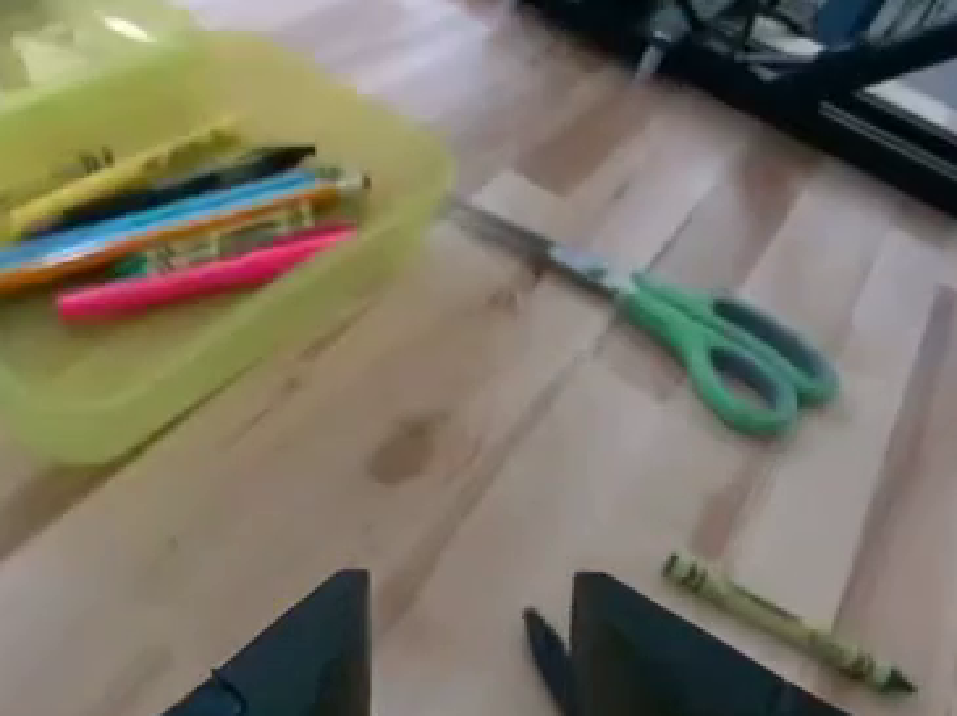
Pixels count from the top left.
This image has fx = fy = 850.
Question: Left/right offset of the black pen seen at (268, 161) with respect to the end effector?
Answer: About 7.2 centimetres to the left, I think.

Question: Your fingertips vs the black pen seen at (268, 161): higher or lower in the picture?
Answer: The fingertips are lower in the picture.

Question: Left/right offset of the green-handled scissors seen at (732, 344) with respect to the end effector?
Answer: About 13.4 centimetres to the right, I think.

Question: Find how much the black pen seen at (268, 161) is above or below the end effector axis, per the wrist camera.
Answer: 5.5 centimetres up in the tool frame.

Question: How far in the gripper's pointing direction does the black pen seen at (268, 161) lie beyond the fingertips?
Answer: The black pen seen at (268, 161): 30.9 centimetres.

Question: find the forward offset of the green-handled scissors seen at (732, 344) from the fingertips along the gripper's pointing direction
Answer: 27.5 centimetres more.

